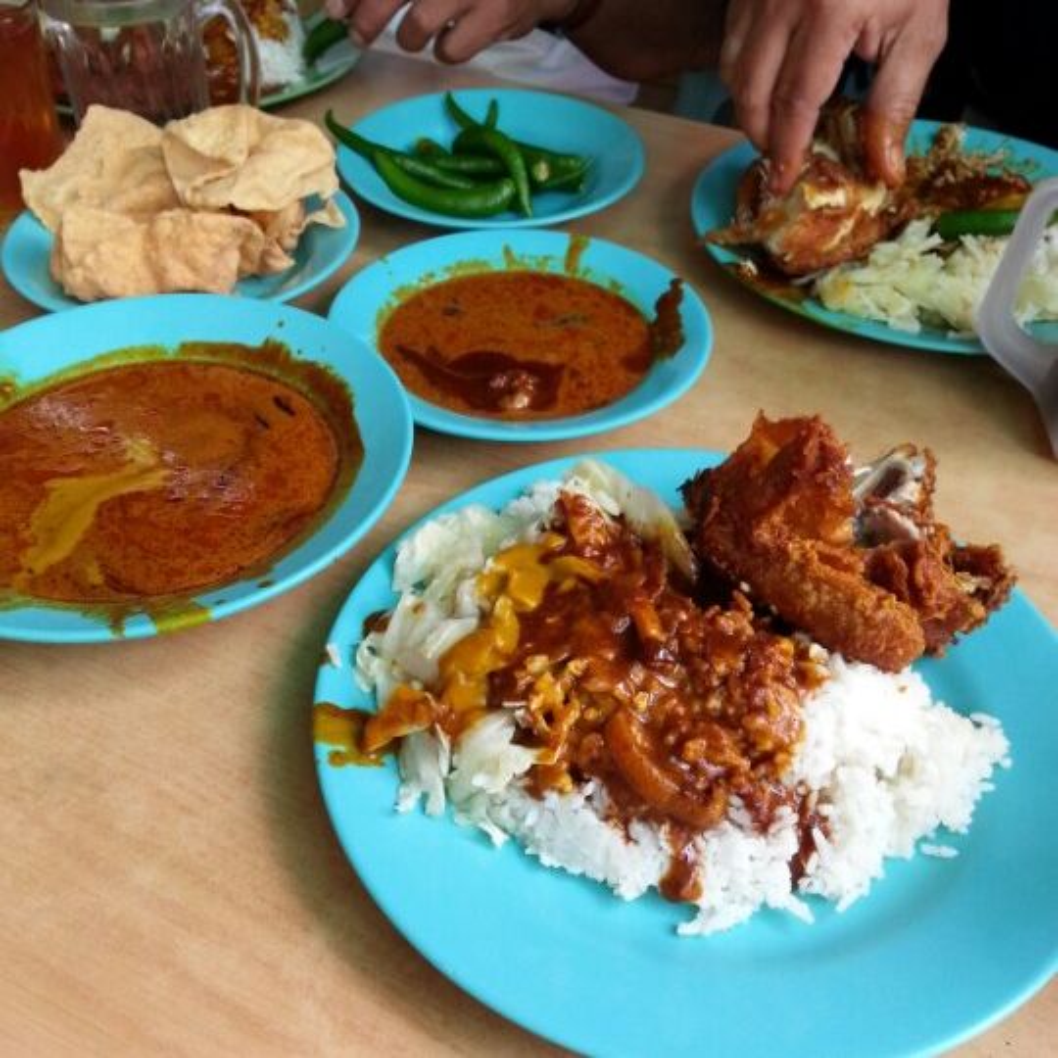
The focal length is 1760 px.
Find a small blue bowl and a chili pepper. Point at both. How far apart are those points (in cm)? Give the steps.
Small blue bowl: pixel (533, 255), depth ≈ 84.3 cm
Chili pepper: pixel (398, 157), depth ≈ 90.4 cm
Gap in the image plane ≈ 9.2 cm
Depth gap = 90.4 - 84.3 = 6.1 cm
Straight-line distance = sqrt(gap in the image plane^2 + depth gap^2) = sqrt(9.2^2 + 6.1^2) = 11.0 cm
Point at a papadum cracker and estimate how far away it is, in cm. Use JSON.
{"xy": [104, 171], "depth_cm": 80.6}
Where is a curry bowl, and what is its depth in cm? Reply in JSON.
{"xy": [529, 332], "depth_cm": 80.7}
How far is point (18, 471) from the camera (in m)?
0.688
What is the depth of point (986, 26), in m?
1.056
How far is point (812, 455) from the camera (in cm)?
60.8
